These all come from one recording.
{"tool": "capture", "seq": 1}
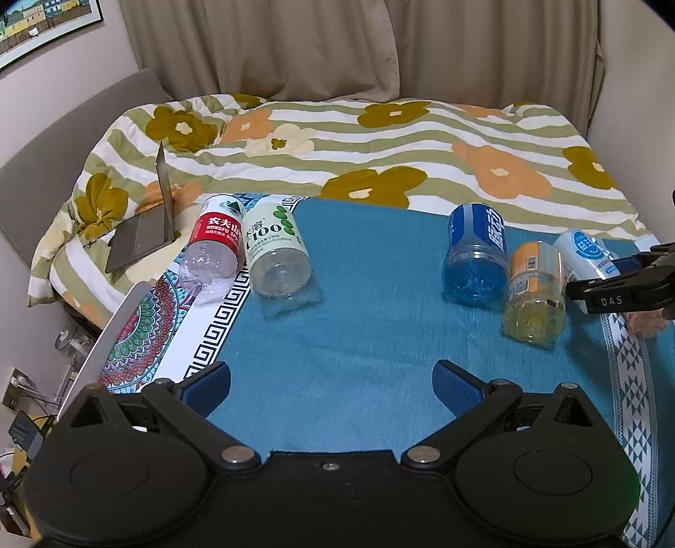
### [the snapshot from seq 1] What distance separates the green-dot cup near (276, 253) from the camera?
The distance from the camera to the green-dot cup near (276, 253) is 28.0 cm.

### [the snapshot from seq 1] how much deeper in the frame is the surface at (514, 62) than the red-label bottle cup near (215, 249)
Subtracting the depth of the red-label bottle cup near (215, 249) from that of the surface at (514, 62) gives 61.9 cm.

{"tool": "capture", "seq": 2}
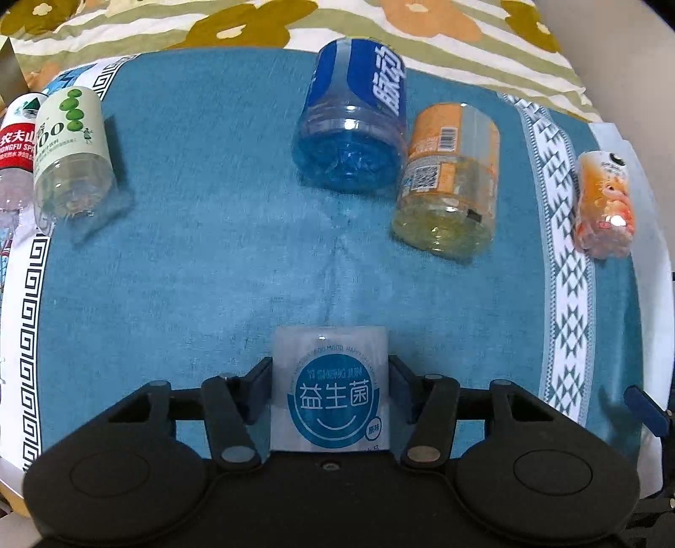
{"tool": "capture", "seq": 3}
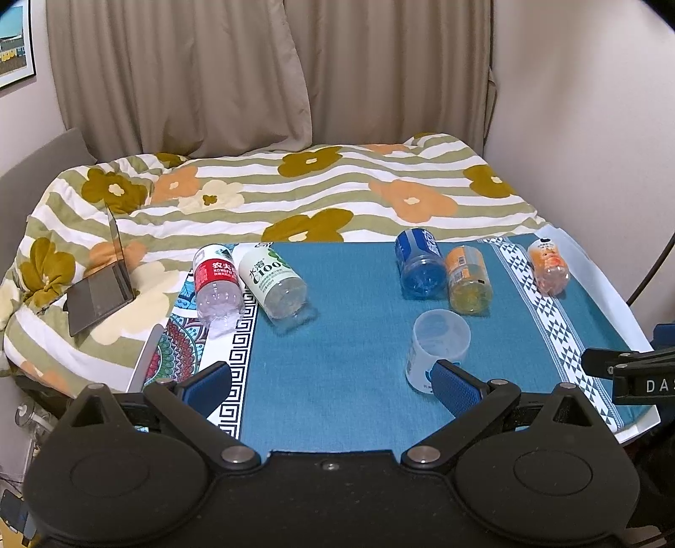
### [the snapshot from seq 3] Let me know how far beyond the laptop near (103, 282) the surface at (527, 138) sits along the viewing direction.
Along the optical axis, the surface at (527, 138) is offset behind the laptop near (103, 282) by 26.5 cm.

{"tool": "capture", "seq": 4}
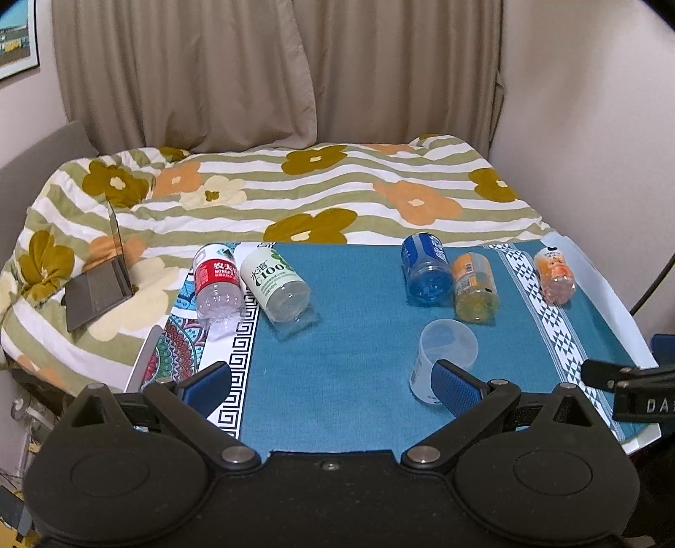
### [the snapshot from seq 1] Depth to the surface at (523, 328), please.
From where the picture was taken, the surface at (523, 328) is about 23.8 cm away.

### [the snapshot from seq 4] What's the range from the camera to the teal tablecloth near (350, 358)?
Looking through the camera, the teal tablecloth near (350, 358) is about 35.6 cm away.

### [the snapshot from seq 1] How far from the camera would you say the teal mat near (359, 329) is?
By my estimate, the teal mat near (359, 329) is 28.5 cm from the camera.

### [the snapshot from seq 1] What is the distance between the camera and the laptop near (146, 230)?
Relative to the camera, the laptop near (146, 230) sits at a depth of 76.0 cm.

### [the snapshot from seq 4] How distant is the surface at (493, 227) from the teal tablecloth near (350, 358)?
Measured in 3D, the distance from the teal tablecloth near (350, 358) to the surface at (493, 227) is 71.9 cm.

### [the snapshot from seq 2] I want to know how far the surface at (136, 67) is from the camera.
Looking through the camera, the surface at (136, 67) is about 19.5 cm away.

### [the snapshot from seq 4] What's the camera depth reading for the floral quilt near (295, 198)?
Relative to the camera, the floral quilt near (295, 198) sits at a depth of 98.8 cm.

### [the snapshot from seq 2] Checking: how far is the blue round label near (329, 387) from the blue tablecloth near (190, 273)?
The blue round label near (329, 387) and the blue tablecloth near (190, 273) sit about 11.6 cm from each other.

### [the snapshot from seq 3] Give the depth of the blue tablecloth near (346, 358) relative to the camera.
The depth of the blue tablecloth near (346, 358) is 35.8 cm.

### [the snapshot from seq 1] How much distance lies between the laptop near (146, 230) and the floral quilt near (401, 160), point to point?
The direct distance between the laptop near (146, 230) and the floral quilt near (401, 160) works out to 71.3 cm.

